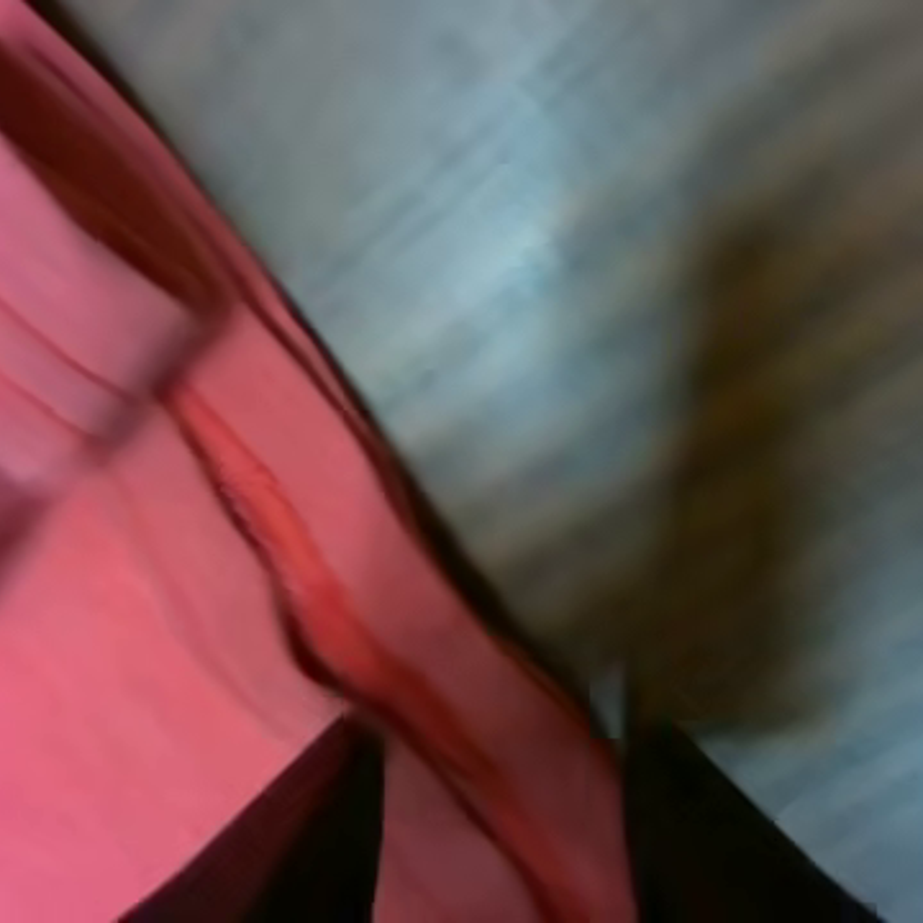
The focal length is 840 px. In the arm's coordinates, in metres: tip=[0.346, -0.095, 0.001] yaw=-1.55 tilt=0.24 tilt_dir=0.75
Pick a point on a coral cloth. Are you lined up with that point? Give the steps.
Coral cloth: pixel (49, 503)
Where the gripper would land: (510, 721)
Gap right in the picture ≈ -0.063 m
Gap up in the picture ≈ 0.024 m
Picture right, in the arm's axes = (cos(yaw), sin(yaw)) = (cos(-1.55), sin(-1.55)) = (0.021, -1.000)
Picture up, in the arm's axes = (-sin(yaw), cos(yaw)) = (1.000, 0.021)
Move = gap right × picture right + gap up × picture up = -0.063 × (0.021, -1.000) + 0.024 × (1.000, 0.021) = (0.023, 0.064) m
Target = tip + move = (0.346, -0.095) + (0.023, 0.064) = (0.369, -0.031) m
Length of the move = √(0.023² + 0.064²) = 0.068 m
Lined up (within 0.02 m)? 0.068 ≥ 0.02, so no
